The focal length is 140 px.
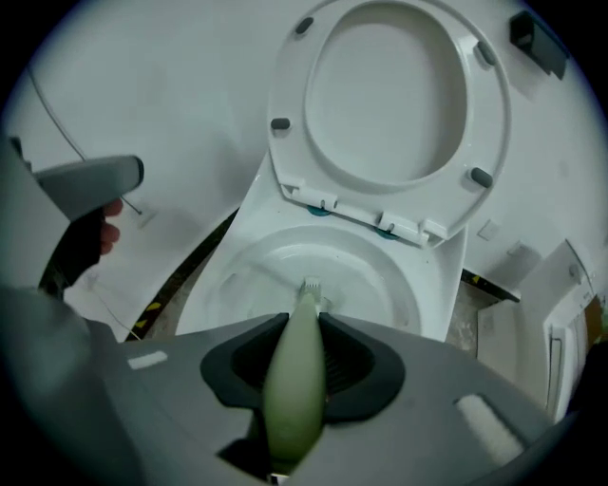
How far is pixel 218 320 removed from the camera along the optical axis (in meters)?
0.21

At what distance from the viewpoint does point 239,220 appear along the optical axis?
0.26 metres

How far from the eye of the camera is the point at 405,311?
0.638ft

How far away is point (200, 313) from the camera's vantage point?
0.17 metres

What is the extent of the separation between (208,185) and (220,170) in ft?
0.34

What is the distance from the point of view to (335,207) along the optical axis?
0.833ft

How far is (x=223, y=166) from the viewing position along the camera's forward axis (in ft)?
2.04

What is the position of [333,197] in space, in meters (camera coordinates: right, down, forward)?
(0.053, -0.080, 0.243)

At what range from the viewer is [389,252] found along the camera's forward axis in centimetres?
22.3

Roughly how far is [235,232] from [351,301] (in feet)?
0.86

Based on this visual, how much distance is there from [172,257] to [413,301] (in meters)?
0.85

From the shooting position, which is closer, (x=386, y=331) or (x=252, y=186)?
(x=386, y=331)

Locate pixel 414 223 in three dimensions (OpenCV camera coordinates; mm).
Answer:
(181, -32, 199)

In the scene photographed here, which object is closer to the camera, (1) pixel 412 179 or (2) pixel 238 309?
(1) pixel 412 179

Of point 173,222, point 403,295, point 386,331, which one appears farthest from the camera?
point 173,222

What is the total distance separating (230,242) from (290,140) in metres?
0.21

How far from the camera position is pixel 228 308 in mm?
236

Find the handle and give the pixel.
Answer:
(295,380)
